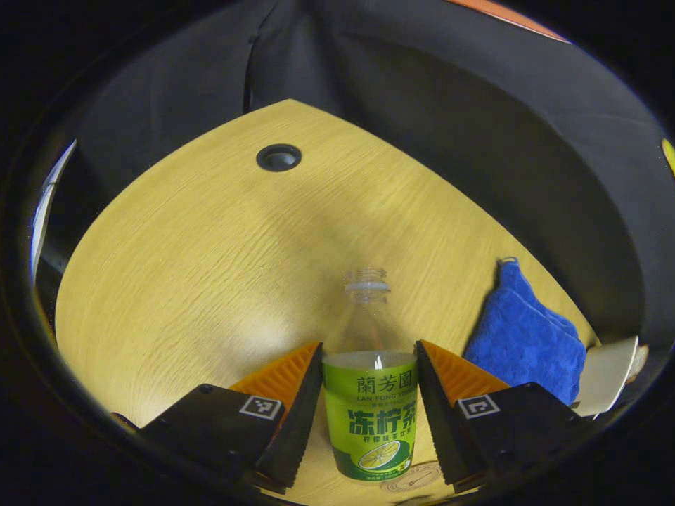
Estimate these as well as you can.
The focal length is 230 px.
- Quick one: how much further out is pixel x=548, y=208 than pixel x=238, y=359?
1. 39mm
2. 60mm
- 1
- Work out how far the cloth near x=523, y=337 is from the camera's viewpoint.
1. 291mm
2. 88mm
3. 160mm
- 3
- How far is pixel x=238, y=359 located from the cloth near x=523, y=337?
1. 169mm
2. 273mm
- 2
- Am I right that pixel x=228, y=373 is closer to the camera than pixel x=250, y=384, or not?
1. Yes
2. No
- 2
